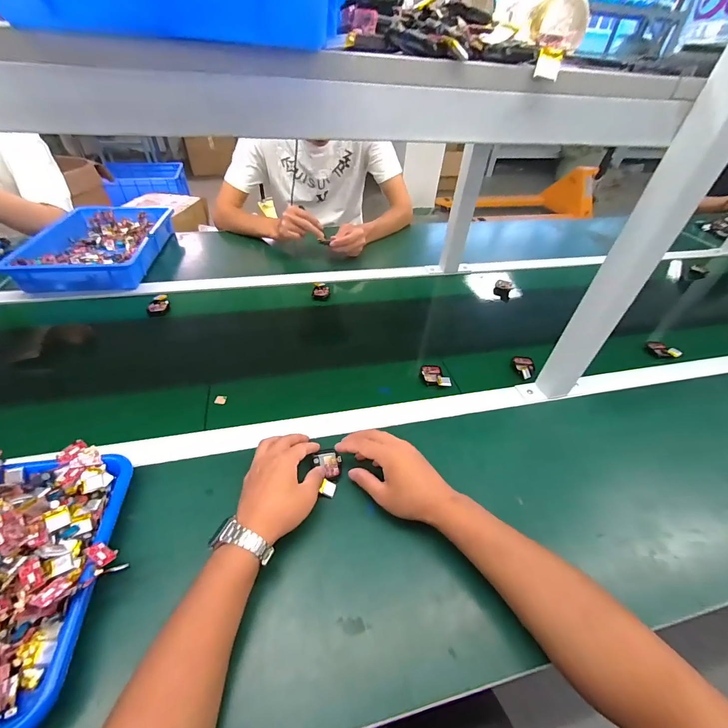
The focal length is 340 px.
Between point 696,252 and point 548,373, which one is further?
point 696,252

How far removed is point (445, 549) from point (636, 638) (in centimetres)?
17.0

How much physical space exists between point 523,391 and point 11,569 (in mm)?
665

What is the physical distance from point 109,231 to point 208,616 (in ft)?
3.17

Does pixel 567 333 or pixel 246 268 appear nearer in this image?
pixel 567 333

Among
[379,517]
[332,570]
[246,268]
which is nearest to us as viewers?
[332,570]

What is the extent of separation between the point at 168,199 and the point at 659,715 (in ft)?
9.34

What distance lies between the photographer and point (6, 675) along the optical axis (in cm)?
28.2

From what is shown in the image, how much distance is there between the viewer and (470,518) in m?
0.37

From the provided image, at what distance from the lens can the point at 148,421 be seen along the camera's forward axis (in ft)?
2.14

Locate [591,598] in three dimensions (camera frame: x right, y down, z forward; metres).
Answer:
(0.204, 0.210, 0.309)

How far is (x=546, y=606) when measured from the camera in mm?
314

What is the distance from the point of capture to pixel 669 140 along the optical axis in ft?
1.18

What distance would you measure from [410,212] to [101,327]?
1.02 metres

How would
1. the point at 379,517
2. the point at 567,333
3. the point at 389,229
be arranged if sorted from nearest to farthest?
the point at 379,517
the point at 567,333
the point at 389,229

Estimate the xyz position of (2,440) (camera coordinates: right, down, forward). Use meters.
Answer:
(-0.524, 0.111, 0.500)

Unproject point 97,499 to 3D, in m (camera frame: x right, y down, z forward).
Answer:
(-0.305, 0.155, 0.394)

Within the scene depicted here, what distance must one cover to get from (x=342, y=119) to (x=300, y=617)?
18.85 inches

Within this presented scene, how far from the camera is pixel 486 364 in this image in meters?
0.73

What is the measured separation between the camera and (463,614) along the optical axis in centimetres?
35.2

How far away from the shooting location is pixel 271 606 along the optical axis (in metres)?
0.34

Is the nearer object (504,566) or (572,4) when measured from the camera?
(504,566)

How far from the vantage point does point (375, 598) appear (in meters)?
0.36
